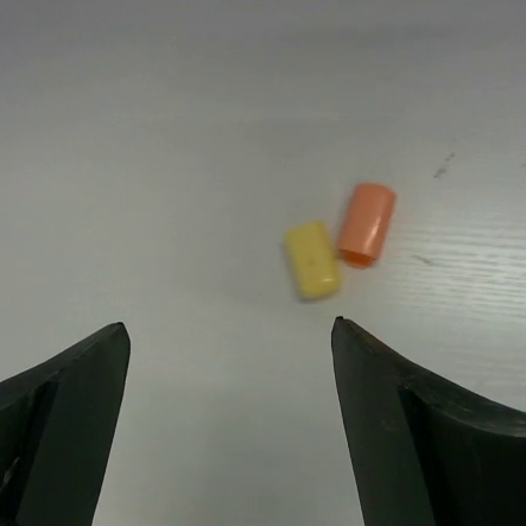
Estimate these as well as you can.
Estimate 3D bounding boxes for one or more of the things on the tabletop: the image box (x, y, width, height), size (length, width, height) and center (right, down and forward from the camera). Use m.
- orange cylinder: [337, 183, 60, 85], [0.044, 0.023, 0.019], [0.058, -0.019, 0.261] m

